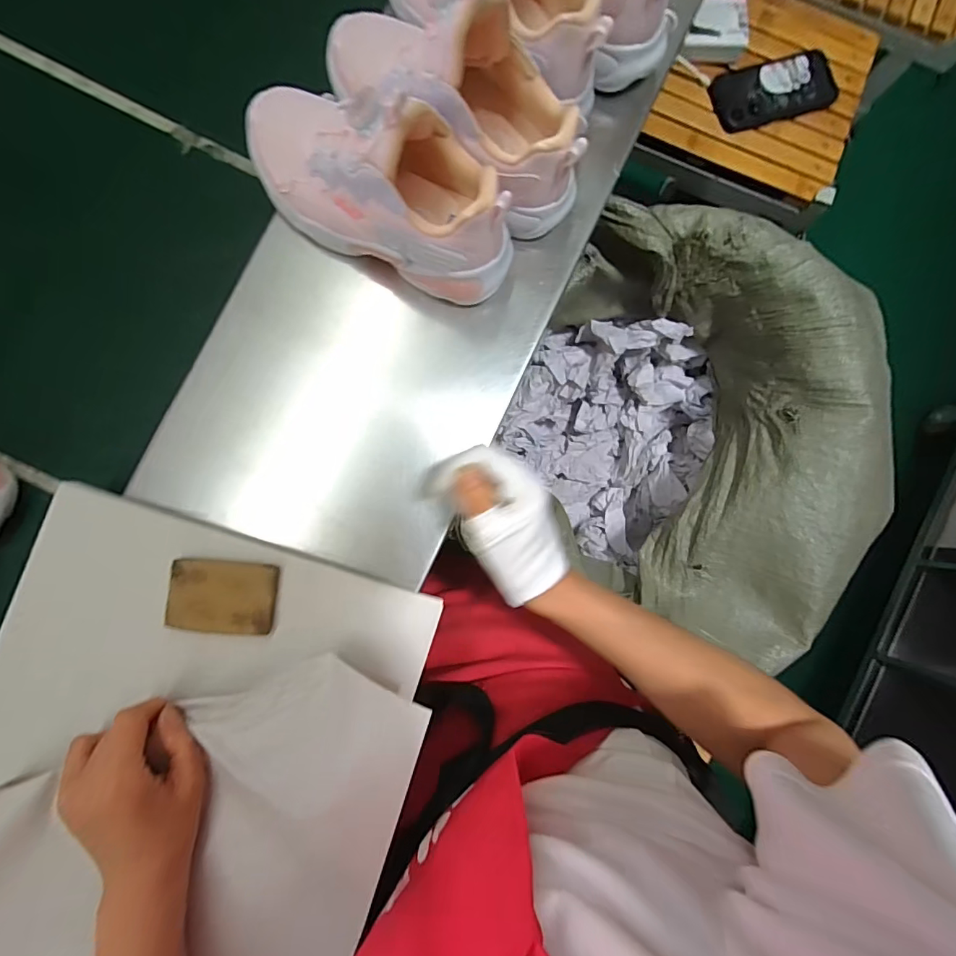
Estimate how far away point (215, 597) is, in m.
0.344
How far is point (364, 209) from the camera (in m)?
0.298
